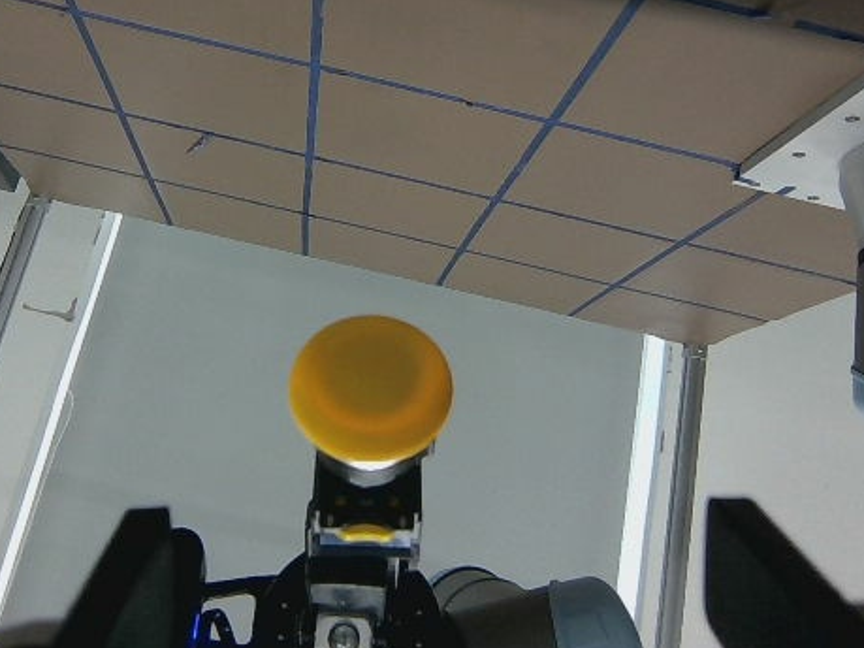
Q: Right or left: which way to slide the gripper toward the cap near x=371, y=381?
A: Pretty sure it's left.
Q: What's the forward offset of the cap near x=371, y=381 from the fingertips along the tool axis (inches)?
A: About 2.1 inches, forward only.
